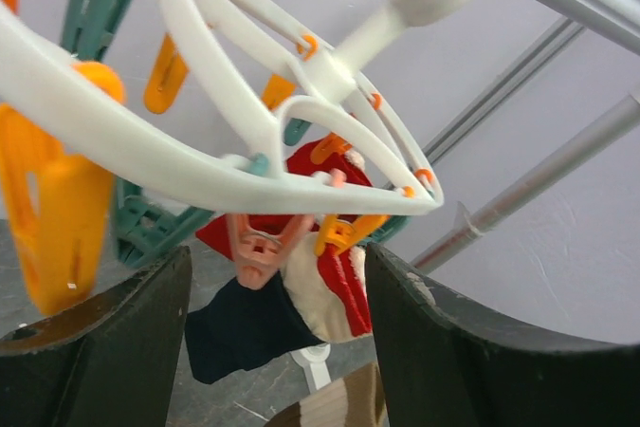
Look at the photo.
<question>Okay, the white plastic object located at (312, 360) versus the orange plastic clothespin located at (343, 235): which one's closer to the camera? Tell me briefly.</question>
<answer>It looks like the orange plastic clothespin is nearer.</answer>
